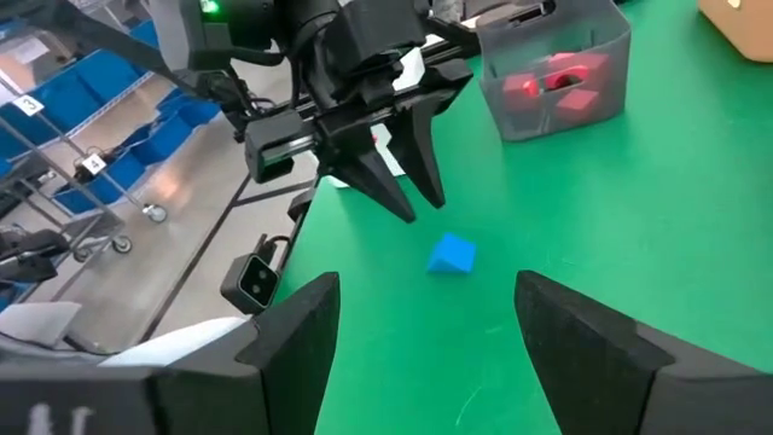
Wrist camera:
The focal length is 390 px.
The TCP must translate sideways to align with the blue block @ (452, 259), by 40 mm to the right.
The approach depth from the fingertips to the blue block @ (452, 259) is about 184 mm.
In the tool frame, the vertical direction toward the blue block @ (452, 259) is down.
